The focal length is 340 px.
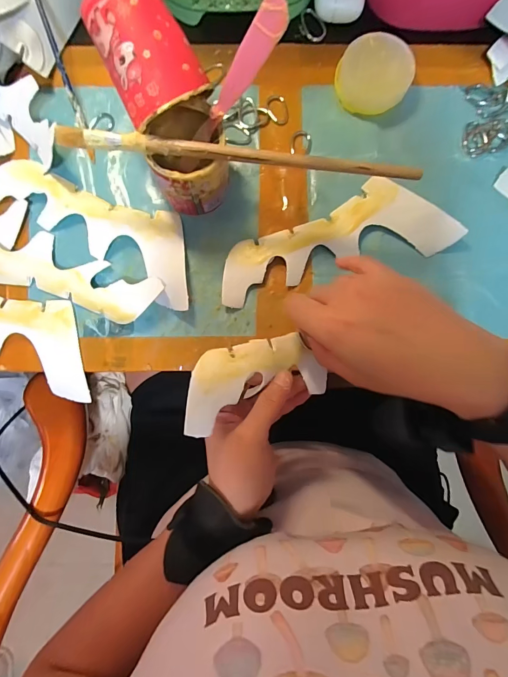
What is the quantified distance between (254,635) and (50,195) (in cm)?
37.3

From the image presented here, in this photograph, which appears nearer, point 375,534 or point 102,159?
point 375,534

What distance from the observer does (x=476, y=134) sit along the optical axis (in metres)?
0.337

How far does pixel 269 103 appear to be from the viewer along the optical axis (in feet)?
1.089

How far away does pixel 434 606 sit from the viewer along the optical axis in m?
0.187

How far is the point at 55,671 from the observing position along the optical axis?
243 mm

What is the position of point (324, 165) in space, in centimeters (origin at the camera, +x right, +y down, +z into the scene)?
(5.2, -12.7, 25.5)

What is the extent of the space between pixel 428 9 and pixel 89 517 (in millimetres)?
1081

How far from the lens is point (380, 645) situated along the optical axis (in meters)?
0.179

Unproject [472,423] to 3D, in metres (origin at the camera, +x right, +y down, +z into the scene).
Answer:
(0.133, 0.052, 0.209)

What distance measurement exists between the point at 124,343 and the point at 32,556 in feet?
0.843

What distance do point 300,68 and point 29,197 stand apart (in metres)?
0.287

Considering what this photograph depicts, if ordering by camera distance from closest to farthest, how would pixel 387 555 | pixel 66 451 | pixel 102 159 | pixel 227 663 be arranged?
1. pixel 227 663
2. pixel 387 555
3. pixel 102 159
4. pixel 66 451

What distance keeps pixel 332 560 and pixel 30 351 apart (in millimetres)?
312

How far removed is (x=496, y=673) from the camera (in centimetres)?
16.4

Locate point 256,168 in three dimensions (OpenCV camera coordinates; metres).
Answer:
(0.002, -0.163, 0.332)

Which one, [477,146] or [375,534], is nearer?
[375,534]

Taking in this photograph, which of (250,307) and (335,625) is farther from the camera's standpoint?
(250,307)

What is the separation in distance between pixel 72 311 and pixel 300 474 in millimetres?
280

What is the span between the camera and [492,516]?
1.245 ft

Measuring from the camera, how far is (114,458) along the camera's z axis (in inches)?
18.72

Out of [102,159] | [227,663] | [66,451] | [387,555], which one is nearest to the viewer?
[227,663]

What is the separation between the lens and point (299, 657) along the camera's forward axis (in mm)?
172
